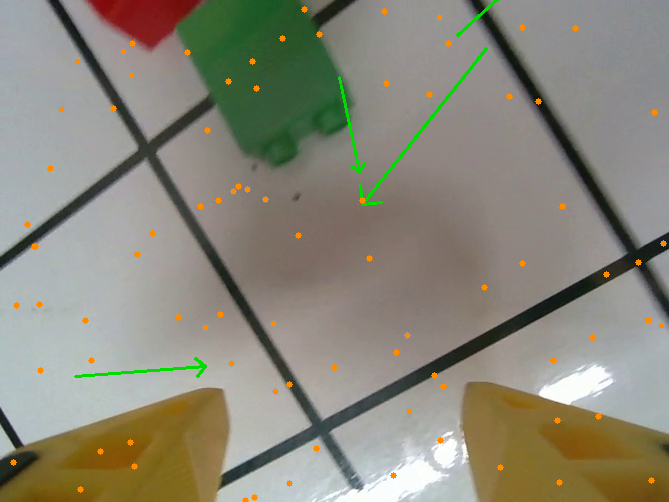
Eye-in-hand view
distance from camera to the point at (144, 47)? 122mm
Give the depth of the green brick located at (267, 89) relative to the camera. 105mm
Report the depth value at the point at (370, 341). 120mm
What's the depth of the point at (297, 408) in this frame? 126mm
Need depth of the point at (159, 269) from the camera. 129mm
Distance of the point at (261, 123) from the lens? 106mm
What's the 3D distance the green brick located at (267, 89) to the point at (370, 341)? 74mm
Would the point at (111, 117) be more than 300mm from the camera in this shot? No
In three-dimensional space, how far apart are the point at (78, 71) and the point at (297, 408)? 124mm
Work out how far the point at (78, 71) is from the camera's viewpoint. 127mm
